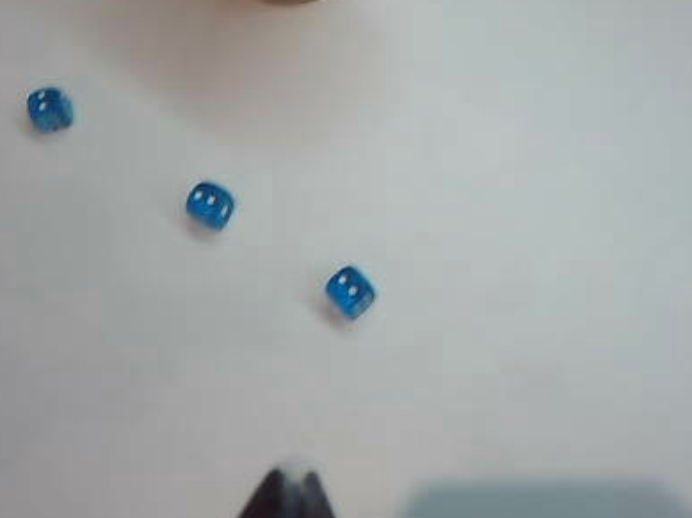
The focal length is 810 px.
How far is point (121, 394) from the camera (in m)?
0.248
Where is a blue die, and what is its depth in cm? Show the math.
Location: (351, 292)
Endpoints: (334, 276), (366, 307)
Span in the image = √((366 − 334)² + (307 − 276)²) = 45 px
Physical span ≈ 1.3 cm
Depth = focal length × physical span ÷ span in the image = 810 × 1.3 ÷ 45 = 23.4 cm
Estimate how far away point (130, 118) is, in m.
0.296
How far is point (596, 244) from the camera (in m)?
0.254
